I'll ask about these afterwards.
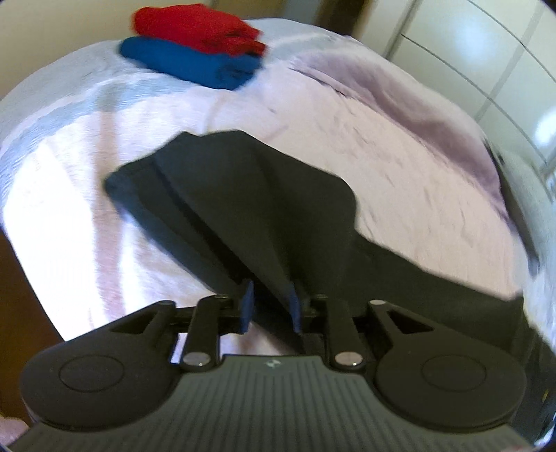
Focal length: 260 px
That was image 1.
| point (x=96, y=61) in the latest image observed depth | 13.6 inches |
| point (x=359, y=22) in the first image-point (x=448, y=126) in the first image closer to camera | point (x=448, y=126) in the first image |
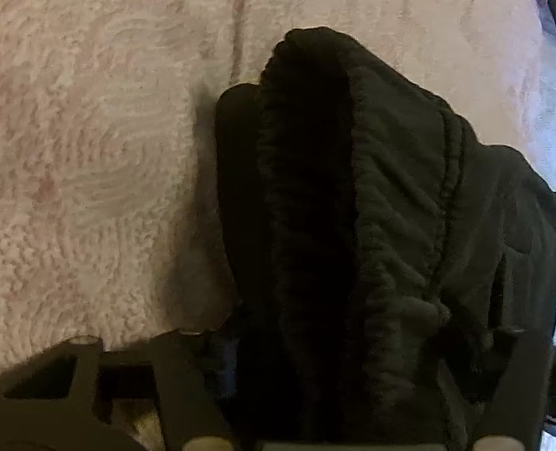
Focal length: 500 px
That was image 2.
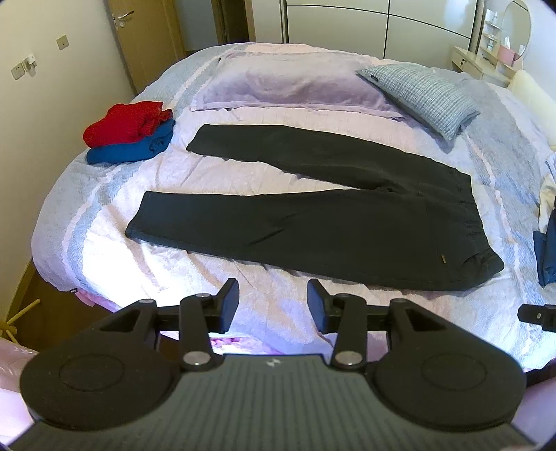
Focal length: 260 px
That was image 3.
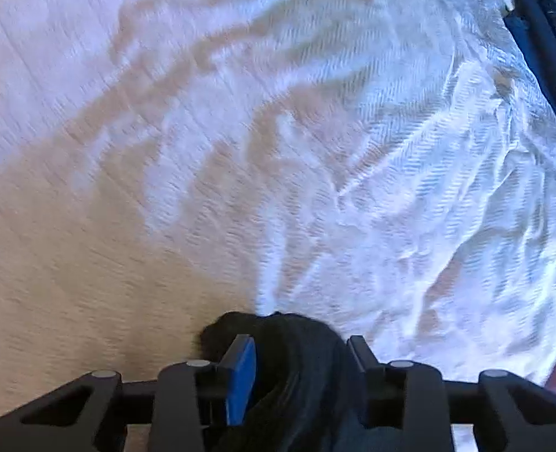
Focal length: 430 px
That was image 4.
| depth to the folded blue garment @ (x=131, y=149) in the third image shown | 25.8 inches |
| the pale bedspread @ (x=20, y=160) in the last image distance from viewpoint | 8.9 inches |
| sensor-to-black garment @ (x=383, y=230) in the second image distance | 4.4 inches |
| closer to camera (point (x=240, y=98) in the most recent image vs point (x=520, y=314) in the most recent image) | point (x=240, y=98) in the most recent image |
